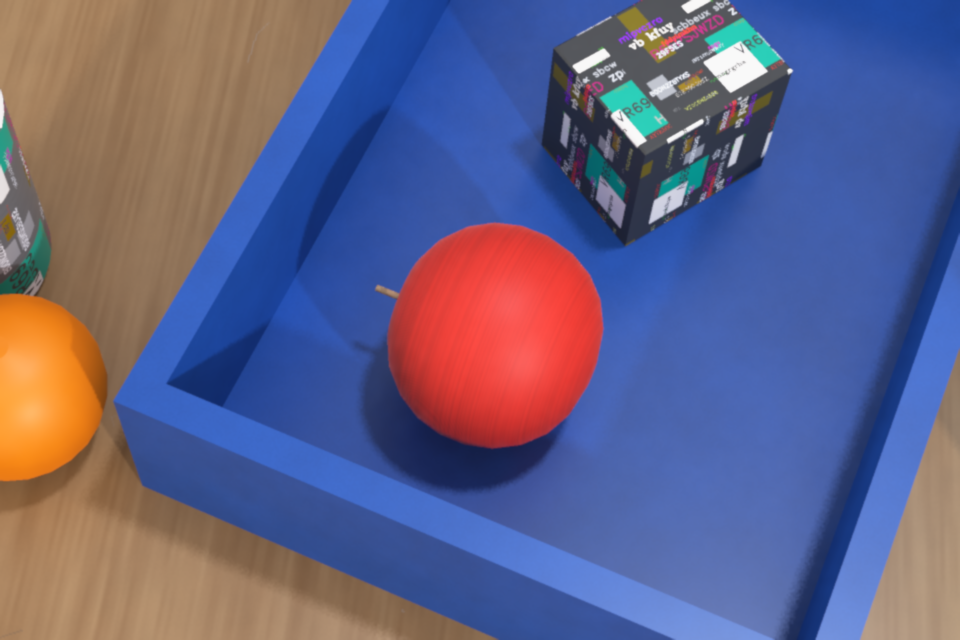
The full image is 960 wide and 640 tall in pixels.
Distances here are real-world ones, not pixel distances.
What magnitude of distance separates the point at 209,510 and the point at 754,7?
1.083 feet

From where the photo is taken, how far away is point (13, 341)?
0.619 meters

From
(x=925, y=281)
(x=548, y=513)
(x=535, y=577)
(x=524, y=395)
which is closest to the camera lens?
(x=535, y=577)

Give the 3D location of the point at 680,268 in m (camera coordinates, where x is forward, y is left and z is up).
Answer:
(0.713, -0.082, 0.021)

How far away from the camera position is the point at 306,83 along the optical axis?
26.05 inches

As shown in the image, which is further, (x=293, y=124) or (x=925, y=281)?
(x=925, y=281)

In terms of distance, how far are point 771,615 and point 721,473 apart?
58 mm

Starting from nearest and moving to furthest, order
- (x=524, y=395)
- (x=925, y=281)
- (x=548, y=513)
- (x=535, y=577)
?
(x=535, y=577) → (x=524, y=395) → (x=548, y=513) → (x=925, y=281)

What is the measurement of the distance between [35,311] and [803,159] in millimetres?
323

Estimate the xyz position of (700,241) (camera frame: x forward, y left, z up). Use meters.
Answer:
(0.719, -0.091, 0.032)

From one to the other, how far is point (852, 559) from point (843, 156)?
0.222 meters

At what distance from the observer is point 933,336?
0.621 meters

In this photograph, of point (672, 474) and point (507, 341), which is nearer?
point (507, 341)

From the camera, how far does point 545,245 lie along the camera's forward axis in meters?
0.630

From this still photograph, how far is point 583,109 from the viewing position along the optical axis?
68.3 cm

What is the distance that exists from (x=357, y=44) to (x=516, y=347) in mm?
144

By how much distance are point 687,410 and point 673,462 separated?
0.076 feet

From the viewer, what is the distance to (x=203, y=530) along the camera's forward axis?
65.6 centimetres

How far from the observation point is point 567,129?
2.317ft

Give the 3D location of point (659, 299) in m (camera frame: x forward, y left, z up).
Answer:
(0.706, -0.072, 0.008)

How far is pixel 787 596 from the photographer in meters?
0.649

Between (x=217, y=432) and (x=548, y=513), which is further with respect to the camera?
(x=548, y=513)

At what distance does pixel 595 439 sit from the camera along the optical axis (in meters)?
0.676
